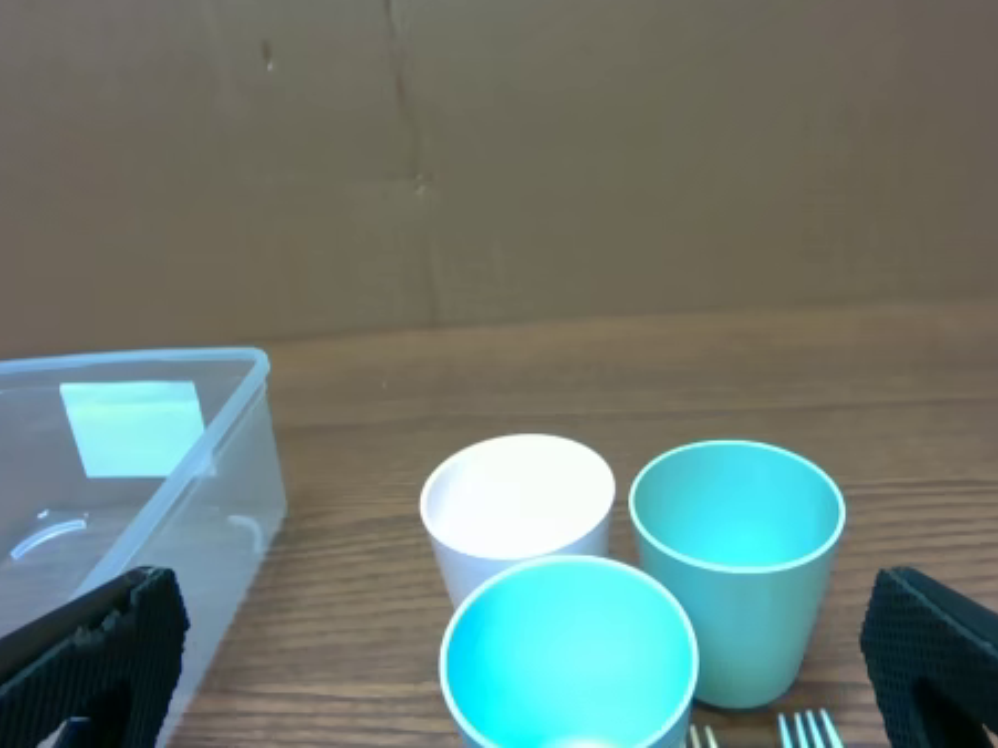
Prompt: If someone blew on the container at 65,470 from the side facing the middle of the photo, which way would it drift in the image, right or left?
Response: left

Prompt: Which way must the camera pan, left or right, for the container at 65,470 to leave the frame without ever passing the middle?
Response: right

